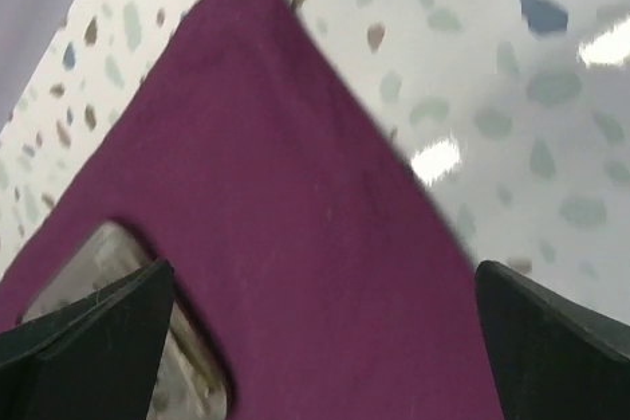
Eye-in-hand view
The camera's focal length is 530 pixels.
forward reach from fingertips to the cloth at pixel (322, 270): 76 mm.
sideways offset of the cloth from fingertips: 2 mm to the left.
